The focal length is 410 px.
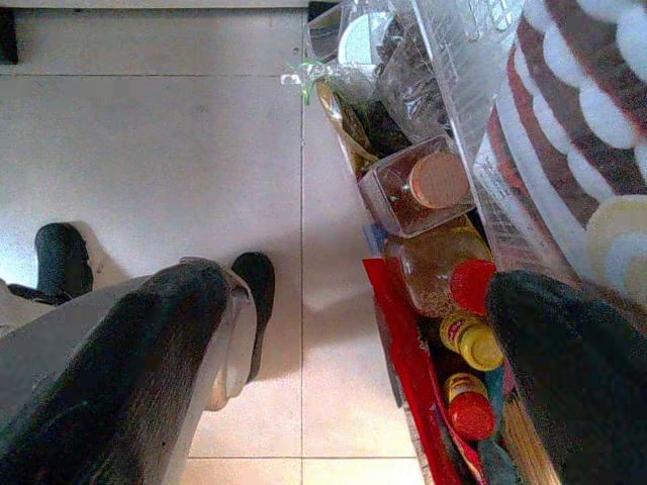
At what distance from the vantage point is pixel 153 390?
6.7cm

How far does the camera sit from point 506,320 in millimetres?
95

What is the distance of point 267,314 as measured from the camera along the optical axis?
615 mm

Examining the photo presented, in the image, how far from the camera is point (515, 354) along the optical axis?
93mm

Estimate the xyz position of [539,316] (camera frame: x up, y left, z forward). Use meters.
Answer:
(-0.016, -0.043, 0.081)

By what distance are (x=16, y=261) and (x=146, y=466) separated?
71.3 cm

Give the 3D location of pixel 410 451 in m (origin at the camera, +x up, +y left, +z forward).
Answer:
(-0.347, -0.140, 0.658)

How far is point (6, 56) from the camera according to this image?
0.59 meters

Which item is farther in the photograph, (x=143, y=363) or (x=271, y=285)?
(x=271, y=285)

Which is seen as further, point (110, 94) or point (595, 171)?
point (110, 94)

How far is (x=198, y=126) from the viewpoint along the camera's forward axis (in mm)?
619

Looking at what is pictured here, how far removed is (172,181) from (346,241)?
28.3cm

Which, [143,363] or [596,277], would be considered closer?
[143,363]

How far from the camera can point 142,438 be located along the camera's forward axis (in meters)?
0.06

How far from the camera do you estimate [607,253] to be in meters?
0.10

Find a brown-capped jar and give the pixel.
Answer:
(421, 187)

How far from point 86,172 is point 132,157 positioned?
0.244 ft

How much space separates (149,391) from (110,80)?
0.67 metres
